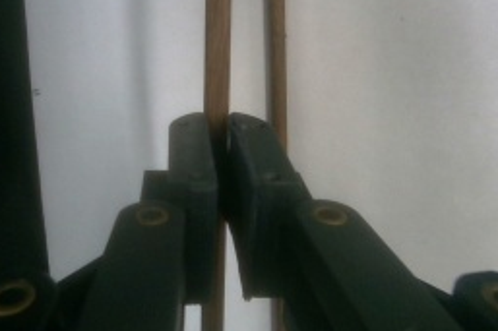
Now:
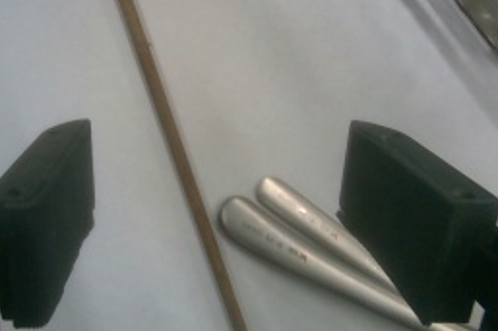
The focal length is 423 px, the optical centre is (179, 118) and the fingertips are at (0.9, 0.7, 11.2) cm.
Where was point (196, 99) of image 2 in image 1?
[314, 113]
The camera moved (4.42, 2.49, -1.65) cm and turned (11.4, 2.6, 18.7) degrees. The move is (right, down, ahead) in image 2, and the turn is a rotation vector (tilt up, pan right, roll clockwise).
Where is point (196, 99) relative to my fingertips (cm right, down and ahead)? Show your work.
Same point in image 1: (314, 113)
Lens distortion: small
Corrected for the turn = (314, 113) rotated by (-11.4, -2.6, -18.7) degrees = (299, 156)
Parallax in x = 299 - 196 = 103 px
Pixels from centre = 299 - 179 = 120 px
Depth = (focal length * move right - pixels from centre * move ahead) / parallax = (423 * 4.42 - 120 * (-1.65)) / 103 = (1869.66 - (-198)) / 103 = 2067.66 / 103 = 20.1 cm
Right of the camera = (x - centre x) * depth / focal length = (196 - 179) * 20.1 / 423 = 0.8 cm
Down from the camera = (y - centre y) * depth / focal length = (99 - 118) * 20.1 / 423 = -0.9 cm
Offset = (right, down, depth) - fingertips = (0.8, -0.9, 20.1) - (0.9, 0.7, 11.2) = (-0.1, -1.6, 8.9) cm
Between the fingers? no
